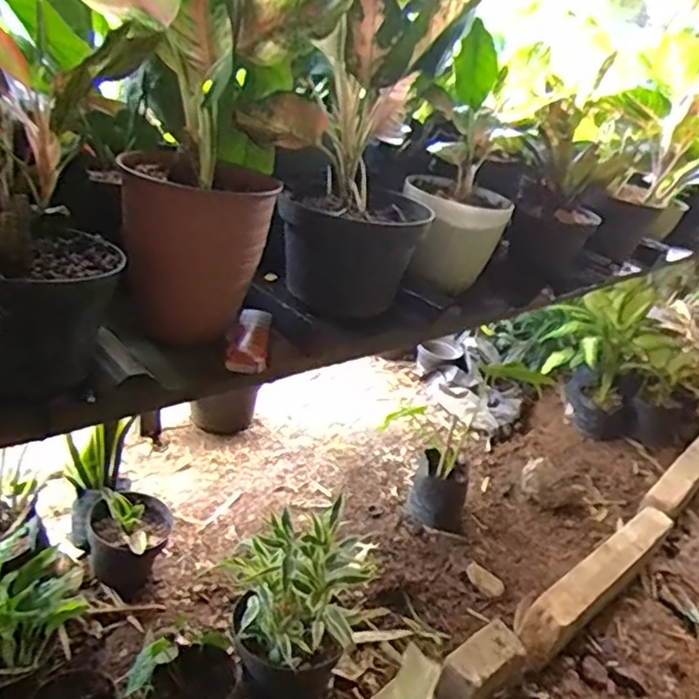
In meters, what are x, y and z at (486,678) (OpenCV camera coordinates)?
(0.239, 0.577, 1.097)

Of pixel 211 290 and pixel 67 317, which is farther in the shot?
pixel 211 290

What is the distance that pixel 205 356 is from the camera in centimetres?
70.3

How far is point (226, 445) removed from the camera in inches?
71.45

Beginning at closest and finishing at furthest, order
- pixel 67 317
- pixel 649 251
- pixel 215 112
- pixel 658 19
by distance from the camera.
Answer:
pixel 67 317
pixel 215 112
pixel 649 251
pixel 658 19

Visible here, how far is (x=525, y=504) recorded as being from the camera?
5.862 feet

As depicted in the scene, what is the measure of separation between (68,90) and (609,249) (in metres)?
1.21

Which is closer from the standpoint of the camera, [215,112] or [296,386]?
[215,112]

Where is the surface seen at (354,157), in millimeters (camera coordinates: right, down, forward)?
(6, -255, 844)

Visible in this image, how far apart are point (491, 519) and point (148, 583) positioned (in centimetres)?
90.1

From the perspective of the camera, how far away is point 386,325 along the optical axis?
2.937 feet

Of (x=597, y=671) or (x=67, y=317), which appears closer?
(x=67, y=317)

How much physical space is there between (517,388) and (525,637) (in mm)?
1127

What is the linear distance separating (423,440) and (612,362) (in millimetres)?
727

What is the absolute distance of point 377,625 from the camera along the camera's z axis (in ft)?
4.35

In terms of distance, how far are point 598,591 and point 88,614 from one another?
1026 millimetres

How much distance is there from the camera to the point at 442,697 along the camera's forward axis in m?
1.07

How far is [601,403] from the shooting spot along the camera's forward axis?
219.9cm

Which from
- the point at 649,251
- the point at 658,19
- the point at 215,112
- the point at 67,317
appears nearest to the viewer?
the point at 67,317

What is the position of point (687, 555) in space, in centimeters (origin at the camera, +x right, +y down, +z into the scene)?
(88.9, 54.3, 166.8)

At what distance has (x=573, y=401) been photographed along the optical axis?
7.373 ft

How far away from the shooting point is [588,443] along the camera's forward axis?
214.3 cm

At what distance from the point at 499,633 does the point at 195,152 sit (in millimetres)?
1000
